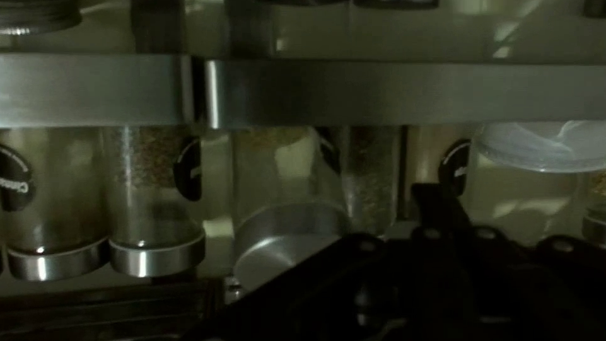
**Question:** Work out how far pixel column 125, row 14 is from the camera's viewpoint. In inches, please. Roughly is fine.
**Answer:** Around 9 in.

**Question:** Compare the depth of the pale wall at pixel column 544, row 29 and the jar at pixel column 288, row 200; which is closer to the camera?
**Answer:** The jar is closest.

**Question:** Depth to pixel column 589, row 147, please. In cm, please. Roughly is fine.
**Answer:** The camera is 20 cm from pixel column 589, row 147.

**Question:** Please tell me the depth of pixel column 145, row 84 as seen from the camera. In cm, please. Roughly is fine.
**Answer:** The camera is 17 cm from pixel column 145, row 84.

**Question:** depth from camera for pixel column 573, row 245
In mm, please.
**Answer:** It's about 113 mm away.

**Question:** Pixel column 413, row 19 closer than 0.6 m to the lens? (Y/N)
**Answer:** Y.

